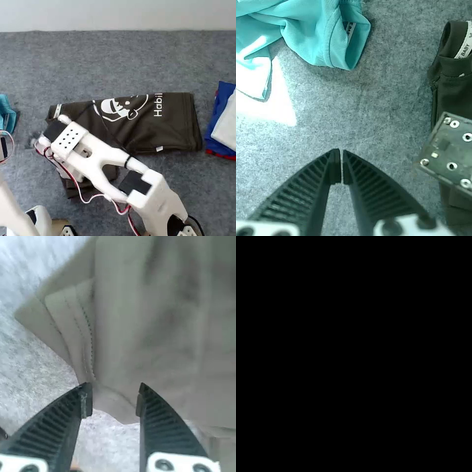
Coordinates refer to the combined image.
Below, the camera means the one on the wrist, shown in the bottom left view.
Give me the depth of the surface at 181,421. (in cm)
Its depth is about 9.9 cm.
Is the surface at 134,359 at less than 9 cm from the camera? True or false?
false
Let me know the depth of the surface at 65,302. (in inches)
Around 4.9 in.
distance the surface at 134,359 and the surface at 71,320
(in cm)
Close to 4.6 cm.
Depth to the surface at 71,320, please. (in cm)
12.8 cm, roughly.
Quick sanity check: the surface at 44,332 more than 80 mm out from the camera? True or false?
true
